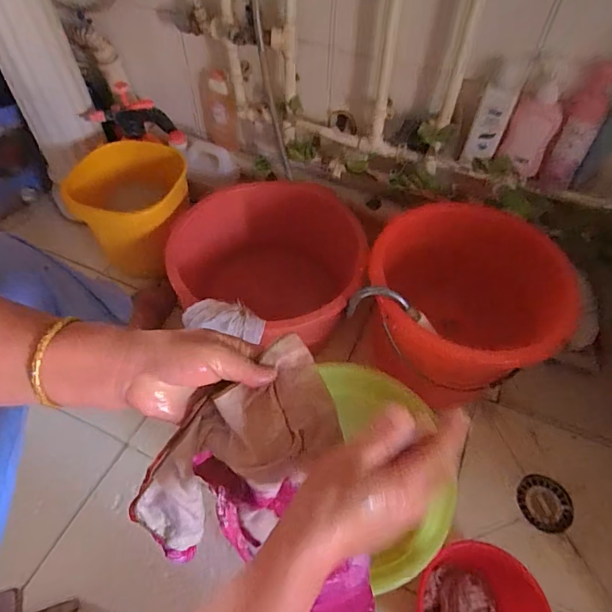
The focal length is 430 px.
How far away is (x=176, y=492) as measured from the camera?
0.368 metres

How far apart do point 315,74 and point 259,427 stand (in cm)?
73.0

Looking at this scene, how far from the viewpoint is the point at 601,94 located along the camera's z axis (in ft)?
2.015

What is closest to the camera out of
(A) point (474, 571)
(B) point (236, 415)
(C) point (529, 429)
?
(B) point (236, 415)

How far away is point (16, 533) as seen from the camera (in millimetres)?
692

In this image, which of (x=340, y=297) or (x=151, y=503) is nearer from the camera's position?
(x=151, y=503)

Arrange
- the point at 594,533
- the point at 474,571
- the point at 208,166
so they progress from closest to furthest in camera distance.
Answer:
the point at 474,571
the point at 594,533
the point at 208,166

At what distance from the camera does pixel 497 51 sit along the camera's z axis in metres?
0.667

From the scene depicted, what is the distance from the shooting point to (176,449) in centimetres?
33.3

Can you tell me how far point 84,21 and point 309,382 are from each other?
1009 mm

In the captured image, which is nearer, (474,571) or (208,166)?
(474,571)

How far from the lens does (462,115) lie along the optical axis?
72.3 centimetres

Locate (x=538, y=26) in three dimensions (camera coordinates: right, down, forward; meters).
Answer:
(0.335, -0.402, 0.625)

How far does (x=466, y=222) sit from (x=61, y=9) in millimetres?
946

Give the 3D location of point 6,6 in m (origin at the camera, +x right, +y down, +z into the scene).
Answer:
(-0.526, -0.527, 0.764)

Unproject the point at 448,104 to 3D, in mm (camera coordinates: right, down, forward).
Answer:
(243, -343, 739)

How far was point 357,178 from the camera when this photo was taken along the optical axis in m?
0.880

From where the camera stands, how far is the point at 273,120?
0.868 m

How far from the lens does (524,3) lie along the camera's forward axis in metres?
0.606

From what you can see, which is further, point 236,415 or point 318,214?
point 318,214

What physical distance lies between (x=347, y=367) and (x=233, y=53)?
24.42 inches

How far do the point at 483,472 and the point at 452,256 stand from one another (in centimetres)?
38.9

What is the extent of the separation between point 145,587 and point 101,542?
10.6 centimetres
